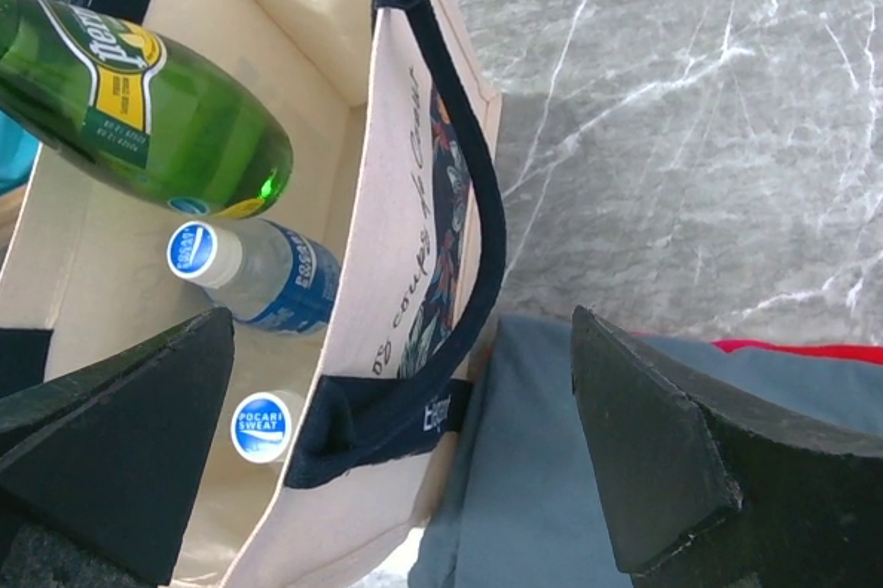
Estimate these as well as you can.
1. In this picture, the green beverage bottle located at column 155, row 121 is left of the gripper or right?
left
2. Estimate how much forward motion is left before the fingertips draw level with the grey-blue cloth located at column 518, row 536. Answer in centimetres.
1.2
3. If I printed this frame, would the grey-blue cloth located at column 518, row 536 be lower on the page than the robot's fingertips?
yes
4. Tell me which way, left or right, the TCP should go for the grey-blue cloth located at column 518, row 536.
right
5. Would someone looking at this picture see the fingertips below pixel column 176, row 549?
no
